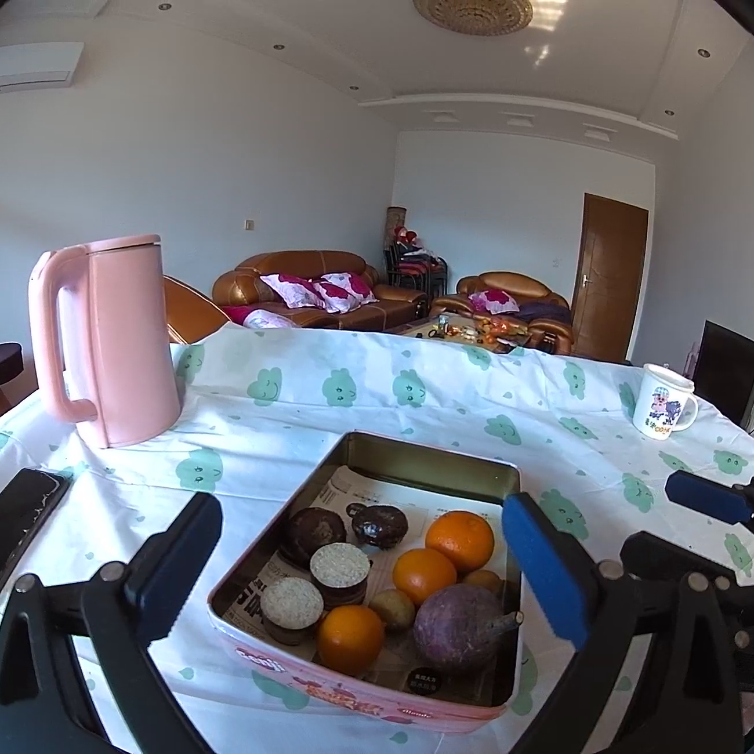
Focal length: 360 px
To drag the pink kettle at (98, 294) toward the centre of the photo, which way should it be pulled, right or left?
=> right
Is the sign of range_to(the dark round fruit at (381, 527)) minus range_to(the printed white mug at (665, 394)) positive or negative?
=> negative
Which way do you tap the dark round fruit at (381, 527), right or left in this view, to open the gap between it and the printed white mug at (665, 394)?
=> left
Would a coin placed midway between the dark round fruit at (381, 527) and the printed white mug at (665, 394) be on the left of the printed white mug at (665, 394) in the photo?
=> yes
